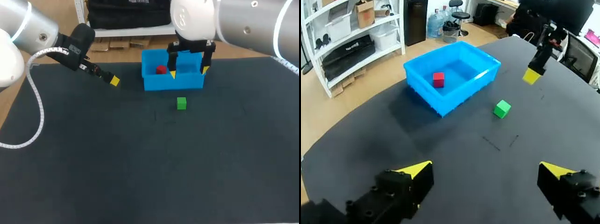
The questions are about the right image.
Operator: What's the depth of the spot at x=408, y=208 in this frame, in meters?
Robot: 0.068m
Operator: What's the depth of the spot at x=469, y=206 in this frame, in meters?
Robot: 0.231m
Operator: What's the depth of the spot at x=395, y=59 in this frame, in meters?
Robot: 1.674m
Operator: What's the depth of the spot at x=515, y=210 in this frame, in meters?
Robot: 0.221m
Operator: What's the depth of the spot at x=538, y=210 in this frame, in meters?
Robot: 0.213m
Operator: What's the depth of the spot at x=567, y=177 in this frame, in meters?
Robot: 0.058m
